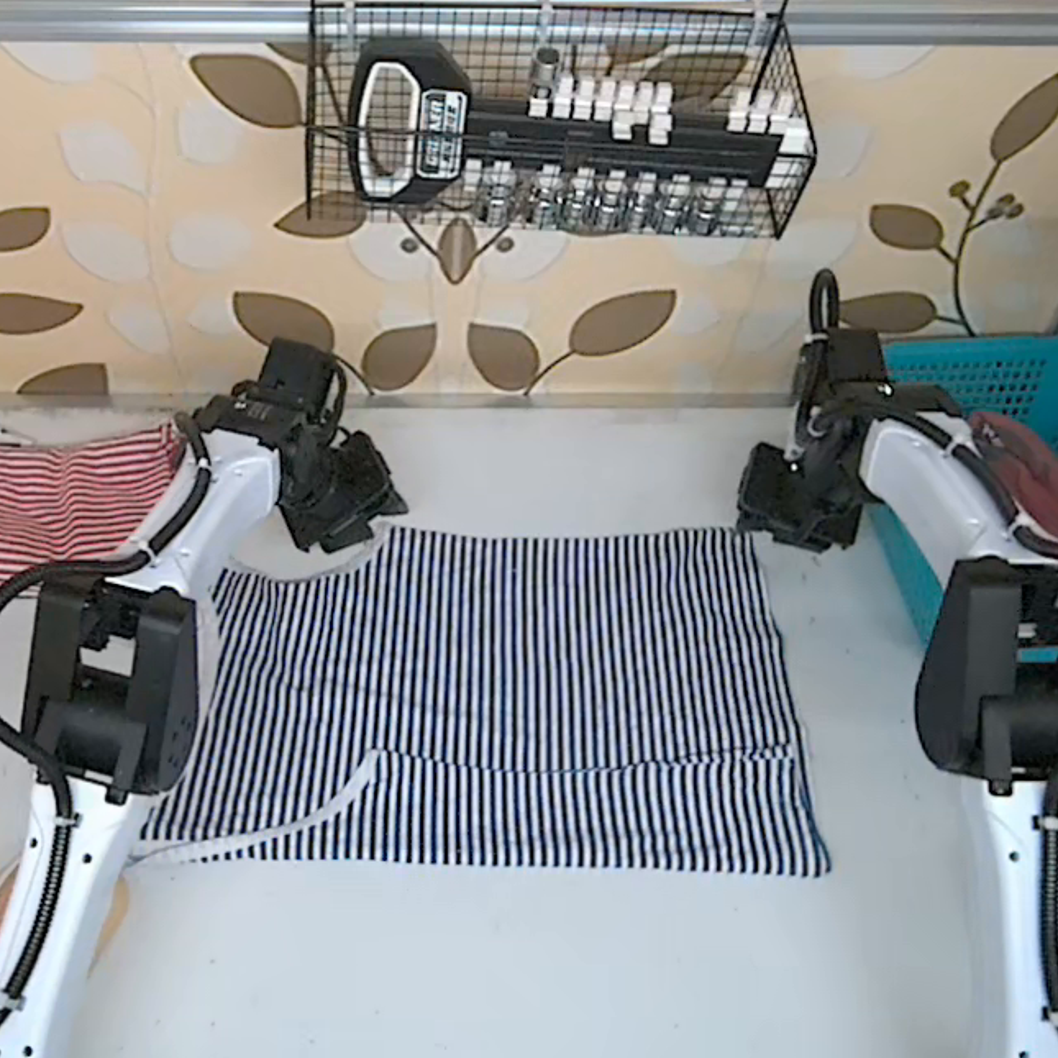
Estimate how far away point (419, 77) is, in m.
0.820
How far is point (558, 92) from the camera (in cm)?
83.1
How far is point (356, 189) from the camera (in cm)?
89.2
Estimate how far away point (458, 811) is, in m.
0.947
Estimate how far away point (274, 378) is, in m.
0.944
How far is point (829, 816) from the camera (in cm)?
94.5
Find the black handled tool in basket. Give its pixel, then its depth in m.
(419, 133), 0.857 m
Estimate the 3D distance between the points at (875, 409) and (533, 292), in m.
0.402
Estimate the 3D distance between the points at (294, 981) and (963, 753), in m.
0.500
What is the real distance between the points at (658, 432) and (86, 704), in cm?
68.1
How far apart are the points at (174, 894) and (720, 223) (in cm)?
65.2
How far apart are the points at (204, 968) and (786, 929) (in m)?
0.429
